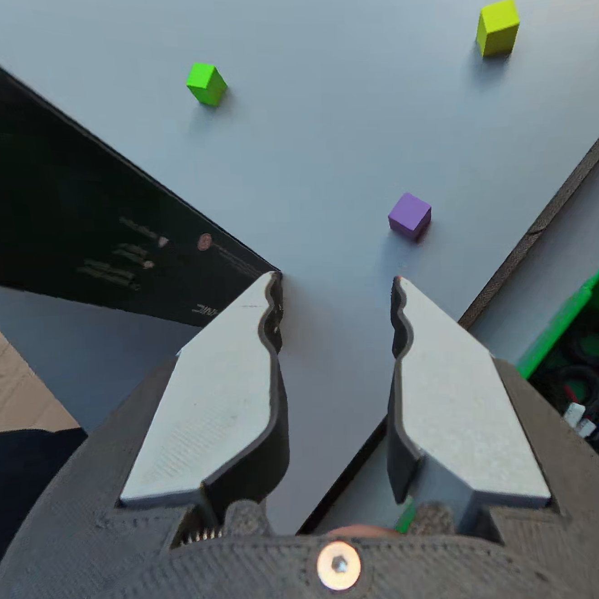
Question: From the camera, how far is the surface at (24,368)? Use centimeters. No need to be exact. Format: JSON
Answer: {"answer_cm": 148}

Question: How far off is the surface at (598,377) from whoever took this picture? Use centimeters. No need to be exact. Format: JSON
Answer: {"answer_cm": 27}

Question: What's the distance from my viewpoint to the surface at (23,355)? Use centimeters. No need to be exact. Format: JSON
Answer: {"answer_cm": 43}

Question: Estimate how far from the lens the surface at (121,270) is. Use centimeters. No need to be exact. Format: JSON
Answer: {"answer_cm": 18}

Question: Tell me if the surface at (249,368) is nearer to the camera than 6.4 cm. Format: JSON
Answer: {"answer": false}

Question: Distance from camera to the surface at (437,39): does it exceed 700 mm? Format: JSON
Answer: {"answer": false}

